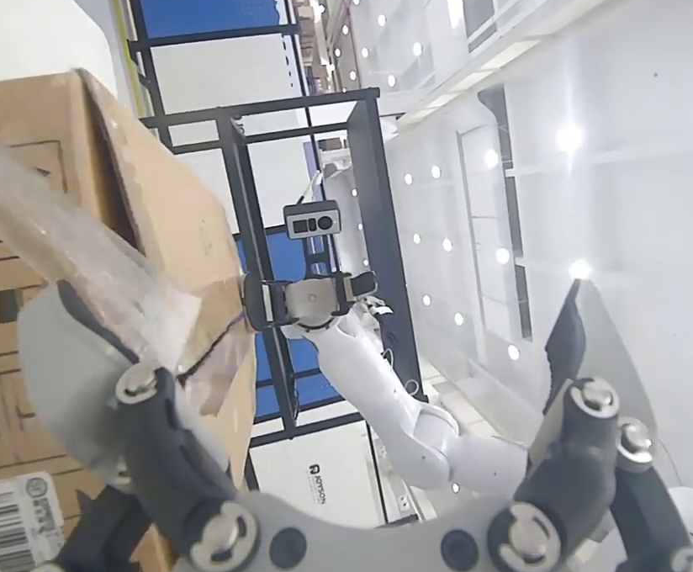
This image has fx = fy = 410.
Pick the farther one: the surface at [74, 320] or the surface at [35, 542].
surface at [35, 542]
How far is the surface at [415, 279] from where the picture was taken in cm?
709
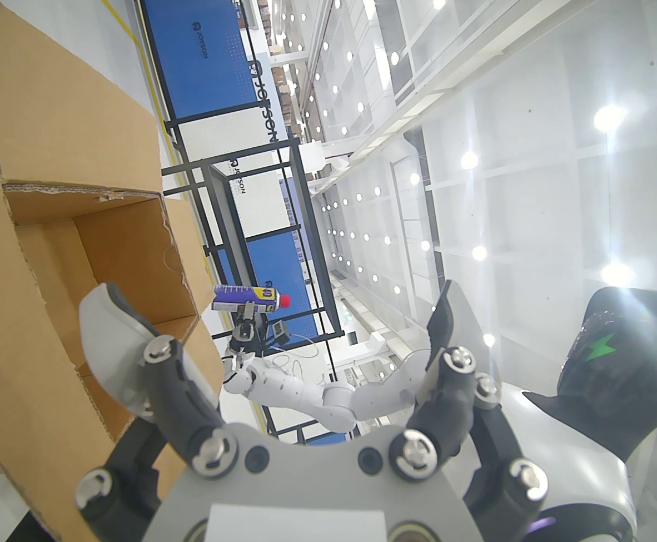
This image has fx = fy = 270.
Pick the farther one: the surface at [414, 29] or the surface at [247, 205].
surface at [414, 29]
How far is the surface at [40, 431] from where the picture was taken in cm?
12
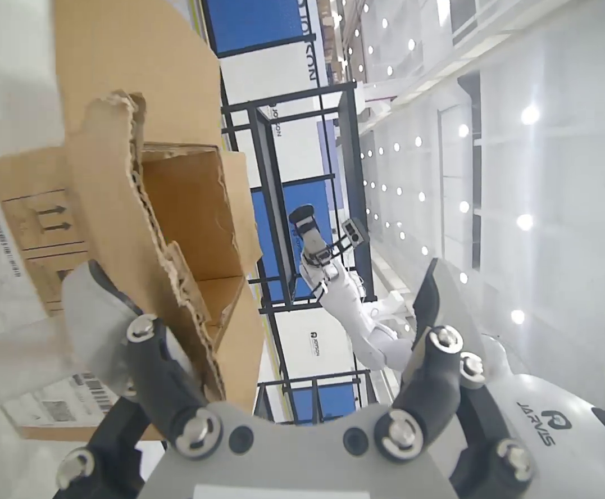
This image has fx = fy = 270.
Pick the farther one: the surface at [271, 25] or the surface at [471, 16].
surface at [471, 16]
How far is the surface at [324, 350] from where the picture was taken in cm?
348
